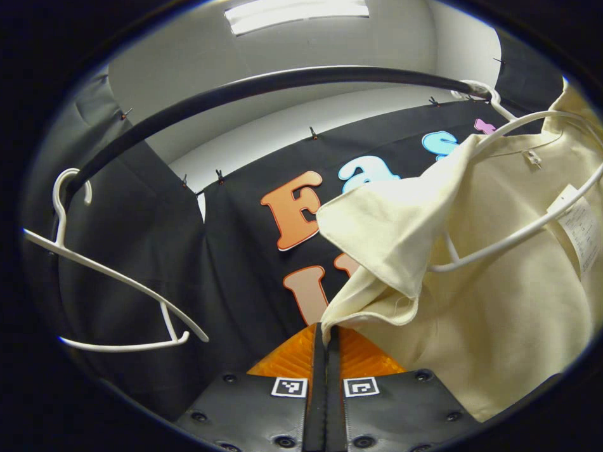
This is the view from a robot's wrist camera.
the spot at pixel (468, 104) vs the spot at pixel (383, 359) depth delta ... 618 millimetres
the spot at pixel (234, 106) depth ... 1328 millimetres
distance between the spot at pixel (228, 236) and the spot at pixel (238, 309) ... 341 millimetres
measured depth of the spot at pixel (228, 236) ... 831 millimetres
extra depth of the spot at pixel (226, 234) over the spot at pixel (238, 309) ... 159 millimetres
